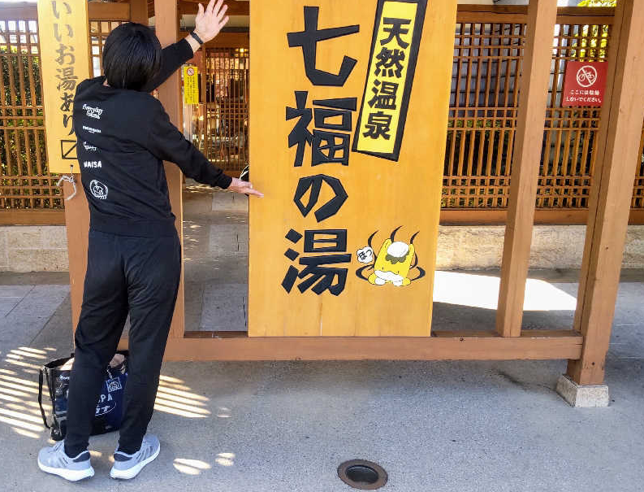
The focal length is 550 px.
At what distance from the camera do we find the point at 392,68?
10.7 ft

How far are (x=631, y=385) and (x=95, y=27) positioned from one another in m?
6.34

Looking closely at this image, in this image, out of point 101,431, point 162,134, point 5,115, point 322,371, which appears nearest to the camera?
point 162,134

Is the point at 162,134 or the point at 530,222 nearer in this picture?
the point at 162,134

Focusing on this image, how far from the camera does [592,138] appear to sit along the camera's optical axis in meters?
6.79

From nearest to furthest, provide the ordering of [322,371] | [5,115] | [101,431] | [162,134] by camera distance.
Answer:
1. [162,134]
2. [101,431]
3. [322,371]
4. [5,115]

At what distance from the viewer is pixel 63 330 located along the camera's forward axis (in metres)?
4.71

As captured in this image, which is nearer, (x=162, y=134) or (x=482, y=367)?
(x=162, y=134)

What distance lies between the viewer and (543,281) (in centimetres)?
640

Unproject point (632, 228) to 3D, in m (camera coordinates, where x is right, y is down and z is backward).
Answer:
(3.86, -0.22, -6.82)

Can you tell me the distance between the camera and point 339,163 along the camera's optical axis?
11.0 feet

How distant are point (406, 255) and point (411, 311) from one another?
38 centimetres

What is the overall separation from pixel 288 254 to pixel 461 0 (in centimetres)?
886

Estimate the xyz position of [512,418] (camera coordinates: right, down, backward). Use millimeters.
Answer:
(1239, 1118, -3562)

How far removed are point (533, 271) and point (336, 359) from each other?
412 centimetres

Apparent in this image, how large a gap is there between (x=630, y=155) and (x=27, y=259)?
604 centimetres

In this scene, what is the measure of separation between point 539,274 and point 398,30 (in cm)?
442

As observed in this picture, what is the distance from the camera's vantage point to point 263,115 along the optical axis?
3250mm

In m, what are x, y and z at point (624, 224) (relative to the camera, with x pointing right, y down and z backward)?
(1.99, -0.14, -3.60)

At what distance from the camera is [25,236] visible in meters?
6.17

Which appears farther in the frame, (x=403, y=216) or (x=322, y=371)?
(x=322, y=371)

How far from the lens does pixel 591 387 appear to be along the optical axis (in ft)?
12.3

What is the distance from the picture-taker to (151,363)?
110 inches
